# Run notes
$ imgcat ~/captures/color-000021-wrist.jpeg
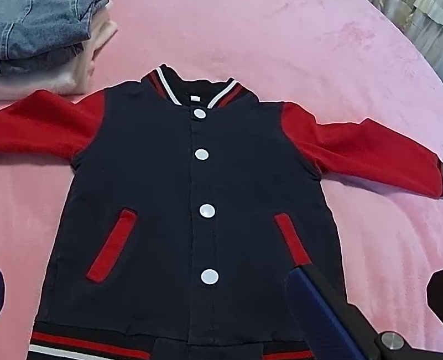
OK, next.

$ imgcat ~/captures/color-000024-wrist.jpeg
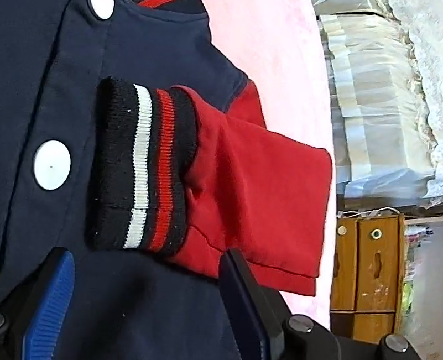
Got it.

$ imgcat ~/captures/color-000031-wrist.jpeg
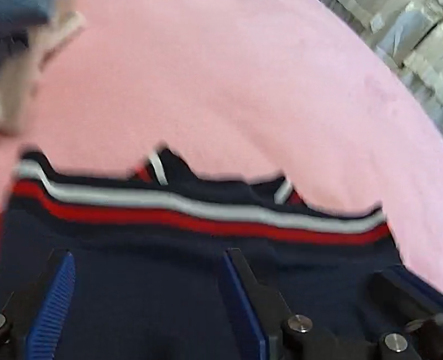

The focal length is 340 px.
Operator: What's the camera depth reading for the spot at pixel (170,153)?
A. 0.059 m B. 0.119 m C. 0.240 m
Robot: C
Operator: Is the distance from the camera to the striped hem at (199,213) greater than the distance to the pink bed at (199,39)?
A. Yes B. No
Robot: B
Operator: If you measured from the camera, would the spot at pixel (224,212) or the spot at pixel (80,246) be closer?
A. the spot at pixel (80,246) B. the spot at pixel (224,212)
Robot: A
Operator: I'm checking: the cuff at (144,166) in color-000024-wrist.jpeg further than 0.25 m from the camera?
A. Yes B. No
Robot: B
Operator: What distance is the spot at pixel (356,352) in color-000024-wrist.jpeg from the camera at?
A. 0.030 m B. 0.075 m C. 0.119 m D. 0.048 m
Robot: B
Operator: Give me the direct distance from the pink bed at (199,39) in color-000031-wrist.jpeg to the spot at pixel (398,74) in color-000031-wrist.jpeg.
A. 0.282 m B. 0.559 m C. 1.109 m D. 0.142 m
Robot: C
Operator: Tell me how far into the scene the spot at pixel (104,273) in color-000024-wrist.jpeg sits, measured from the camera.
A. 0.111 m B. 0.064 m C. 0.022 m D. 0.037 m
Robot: A
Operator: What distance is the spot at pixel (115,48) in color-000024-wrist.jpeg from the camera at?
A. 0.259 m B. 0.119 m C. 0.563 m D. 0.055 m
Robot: B
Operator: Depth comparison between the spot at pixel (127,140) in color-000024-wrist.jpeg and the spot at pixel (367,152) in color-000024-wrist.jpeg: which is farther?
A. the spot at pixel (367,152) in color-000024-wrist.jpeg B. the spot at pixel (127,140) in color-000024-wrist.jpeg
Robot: A
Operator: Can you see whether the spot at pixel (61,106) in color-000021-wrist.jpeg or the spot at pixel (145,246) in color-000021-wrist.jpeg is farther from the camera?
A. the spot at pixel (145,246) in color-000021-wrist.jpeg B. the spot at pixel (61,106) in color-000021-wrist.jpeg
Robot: B
